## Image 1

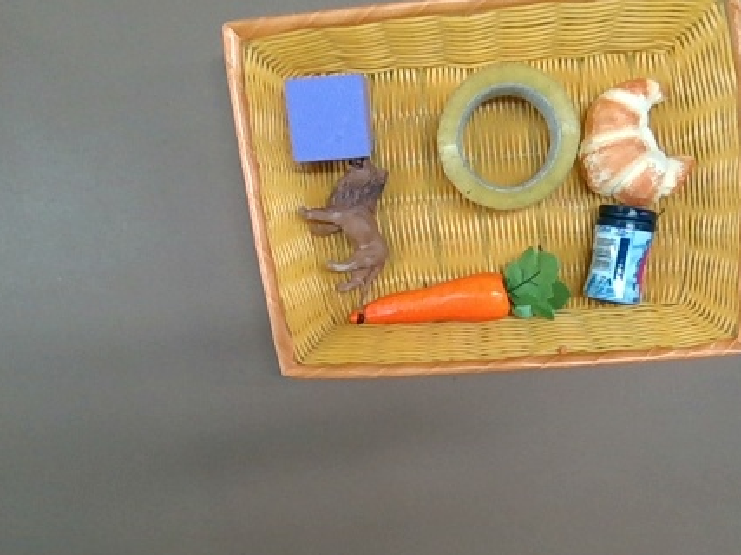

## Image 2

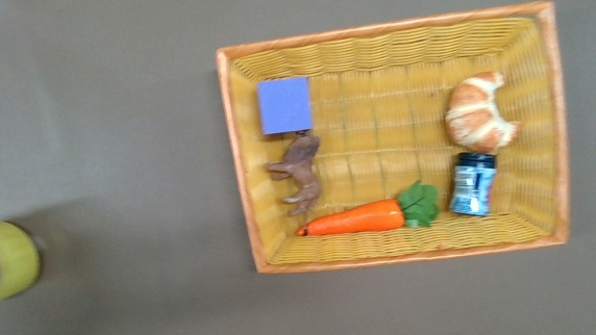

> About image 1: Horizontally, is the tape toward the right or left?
Right
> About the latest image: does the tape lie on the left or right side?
Left
